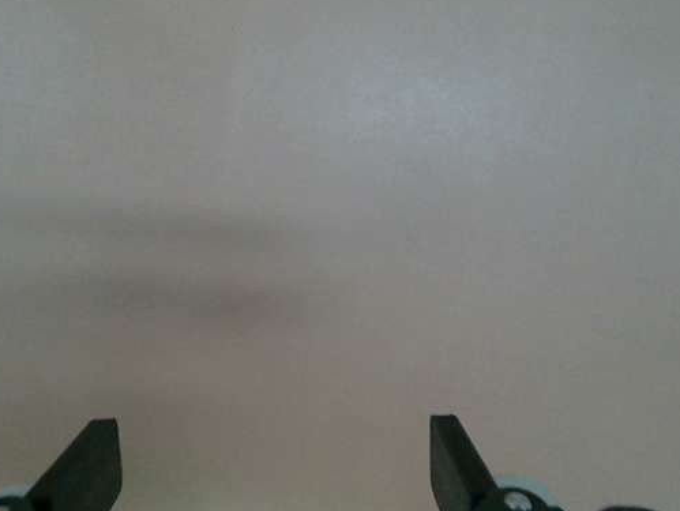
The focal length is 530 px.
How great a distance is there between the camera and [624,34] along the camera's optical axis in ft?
1.914

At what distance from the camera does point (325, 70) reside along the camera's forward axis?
0.582 metres

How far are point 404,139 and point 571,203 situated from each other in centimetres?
20.9

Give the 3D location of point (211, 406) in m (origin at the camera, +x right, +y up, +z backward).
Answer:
(-0.161, -0.189, -0.661)

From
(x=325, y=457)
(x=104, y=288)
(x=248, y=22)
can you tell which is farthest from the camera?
(x=325, y=457)

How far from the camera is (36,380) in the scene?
64.7 cm

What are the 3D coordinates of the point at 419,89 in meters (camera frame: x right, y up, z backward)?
(0.088, 0.187, -0.590)

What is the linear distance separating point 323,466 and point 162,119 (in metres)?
0.471

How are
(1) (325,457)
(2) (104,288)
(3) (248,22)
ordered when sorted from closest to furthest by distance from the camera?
(3) (248,22) → (2) (104,288) → (1) (325,457)

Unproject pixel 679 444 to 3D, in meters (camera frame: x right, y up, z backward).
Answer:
(0.421, -0.235, -0.685)

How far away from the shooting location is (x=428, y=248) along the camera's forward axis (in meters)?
0.627

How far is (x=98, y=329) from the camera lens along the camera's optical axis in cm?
63.8

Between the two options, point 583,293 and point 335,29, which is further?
point 583,293

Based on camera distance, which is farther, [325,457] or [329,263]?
[325,457]

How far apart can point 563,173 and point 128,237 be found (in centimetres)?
51.3

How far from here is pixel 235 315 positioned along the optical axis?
641mm

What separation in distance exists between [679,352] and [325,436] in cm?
44.3

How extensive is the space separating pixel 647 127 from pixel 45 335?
75.5 cm

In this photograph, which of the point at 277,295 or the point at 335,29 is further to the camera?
the point at 277,295

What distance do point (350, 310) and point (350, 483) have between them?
230 millimetres

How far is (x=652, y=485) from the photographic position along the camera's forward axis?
69.5cm

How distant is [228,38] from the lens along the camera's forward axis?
573mm

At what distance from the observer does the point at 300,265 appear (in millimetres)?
630
